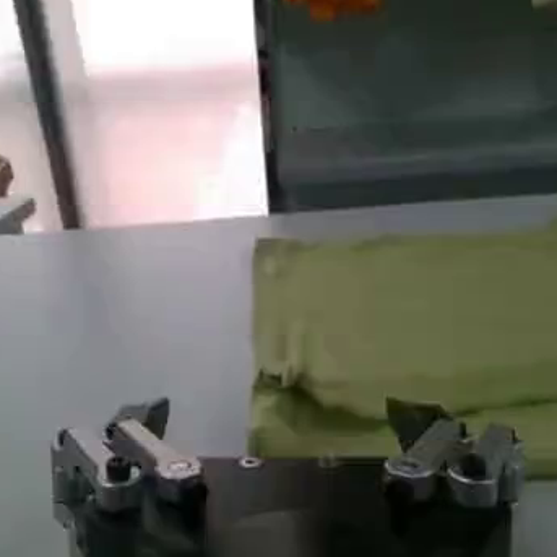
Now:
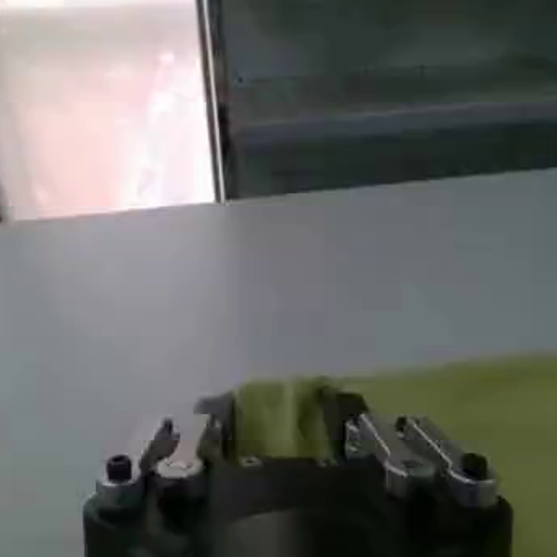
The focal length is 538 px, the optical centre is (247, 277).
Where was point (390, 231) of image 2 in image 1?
[368, 236]
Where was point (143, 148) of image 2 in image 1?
[210, 189]
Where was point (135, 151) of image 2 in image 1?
[203, 192]
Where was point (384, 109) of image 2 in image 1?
[417, 155]
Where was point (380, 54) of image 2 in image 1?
[424, 107]
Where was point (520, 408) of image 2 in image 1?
[406, 328]
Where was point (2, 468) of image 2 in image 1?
[89, 347]
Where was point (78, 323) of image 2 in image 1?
[140, 284]
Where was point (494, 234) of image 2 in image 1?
[444, 239]
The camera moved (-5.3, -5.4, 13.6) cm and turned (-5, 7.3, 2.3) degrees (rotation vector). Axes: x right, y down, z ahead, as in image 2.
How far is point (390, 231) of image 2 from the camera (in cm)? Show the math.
Match in image 1: (368, 236)
Lens distortion: small
Without the rotation = (368, 236) rotated by (5, -7.3, -2.3) degrees = (296, 186)
Parallax in x = 296 - 390 = -94 px
Pixels from centre = 296 - 247 = 49 px
Depth = (focal length * move right - pixels from centre * move ahead) / parallax = (538 * (-5.3) - 49 * 13.6) / (-94) = (-2851.4 - 666.4) / (-94) = -3517.8 / (-94) = 37.4 cm
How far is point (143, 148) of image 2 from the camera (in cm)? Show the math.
Match in image 1: (210, 189)
Lens distortion: small
Without the rotation = (210, 189) rotated by (5, -7.3, -2.3) degrees = (134, 141)
Parallax in x = 134 - 143 = -9 px, too small to triangulate
Depth ≈ 154.7 cm
